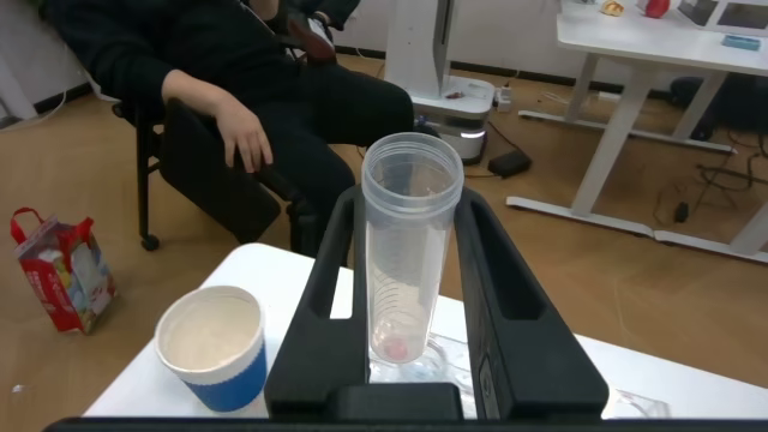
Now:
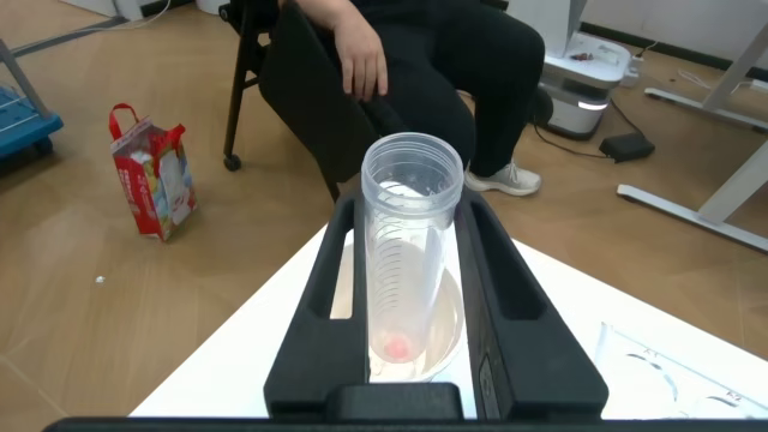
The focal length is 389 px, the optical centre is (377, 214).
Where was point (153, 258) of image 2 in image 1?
[75, 354]
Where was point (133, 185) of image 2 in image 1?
[45, 284]
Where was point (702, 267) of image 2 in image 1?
[581, 253]
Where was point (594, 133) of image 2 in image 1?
[482, 157]
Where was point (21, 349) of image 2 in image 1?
out of view
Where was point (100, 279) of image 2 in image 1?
[17, 387]
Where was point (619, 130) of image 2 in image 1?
[502, 150]
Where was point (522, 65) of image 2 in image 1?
[394, 119]
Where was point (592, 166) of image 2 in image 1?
[483, 185]
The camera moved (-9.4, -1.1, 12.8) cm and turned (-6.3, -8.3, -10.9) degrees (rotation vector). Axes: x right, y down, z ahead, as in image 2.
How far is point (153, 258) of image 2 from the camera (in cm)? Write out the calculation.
Same point in image 1: (75, 354)
Lens distortion: small
Without the rotation = (75, 354) rotated by (6.3, 8.3, 10.9) degrees = (148, 250)
Disparity in y = 250 - 258 = -8 px, too small to triangulate
Depth by eye ~ 113.4 cm
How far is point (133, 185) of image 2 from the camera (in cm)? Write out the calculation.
Same point in image 1: (45, 284)
Lens distortion: small
Without the rotation = (45, 284) rotated by (6.3, 8.3, 10.9) degrees = (131, 184)
Disparity in x = 131 - 133 = -2 px, too small to triangulate
Depth by eye ~ 102.6 cm
